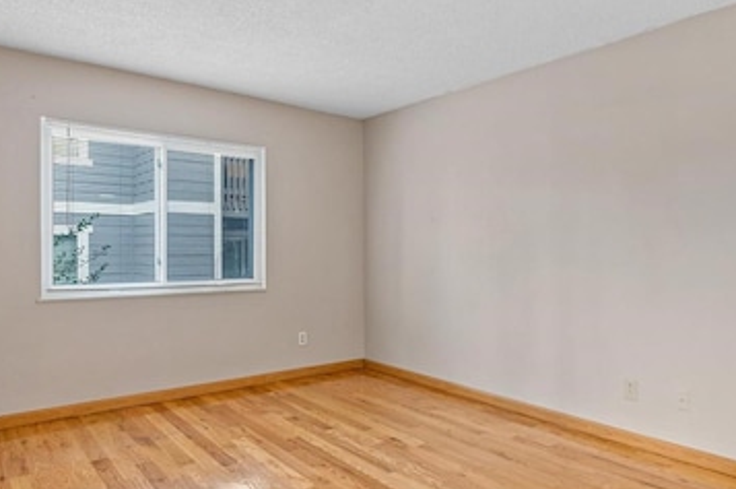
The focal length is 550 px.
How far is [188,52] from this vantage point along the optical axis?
3.94m

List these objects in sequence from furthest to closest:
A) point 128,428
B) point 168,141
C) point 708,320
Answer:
1. point 168,141
2. point 128,428
3. point 708,320

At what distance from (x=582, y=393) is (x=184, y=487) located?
228cm

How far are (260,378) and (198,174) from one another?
70.2 inches

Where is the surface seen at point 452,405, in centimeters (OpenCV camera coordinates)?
(65, 120, 406)

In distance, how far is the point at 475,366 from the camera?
422 cm

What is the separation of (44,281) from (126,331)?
615 mm

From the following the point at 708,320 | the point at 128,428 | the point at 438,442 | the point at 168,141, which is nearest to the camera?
the point at 708,320

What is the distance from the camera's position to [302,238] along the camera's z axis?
5.26 meters

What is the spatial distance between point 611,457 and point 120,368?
3.49 metres

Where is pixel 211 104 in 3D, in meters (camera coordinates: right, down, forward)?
(-1.20, -1.13, 4.85)

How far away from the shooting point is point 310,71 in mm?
4158

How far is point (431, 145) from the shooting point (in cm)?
472

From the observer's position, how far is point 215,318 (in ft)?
15.9

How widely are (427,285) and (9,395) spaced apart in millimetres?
2925

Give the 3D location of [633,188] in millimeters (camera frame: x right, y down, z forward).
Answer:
(1581, -332, 3037)

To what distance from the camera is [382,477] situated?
9.17 feet

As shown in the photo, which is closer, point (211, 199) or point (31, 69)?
point (31, 69)

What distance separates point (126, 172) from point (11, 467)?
2198 millimetres

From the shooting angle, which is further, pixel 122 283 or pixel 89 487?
pixel 122 283

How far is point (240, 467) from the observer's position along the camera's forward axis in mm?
3092

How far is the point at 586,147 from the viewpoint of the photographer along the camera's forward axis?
3.34 m

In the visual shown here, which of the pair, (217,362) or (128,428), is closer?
(128,428)
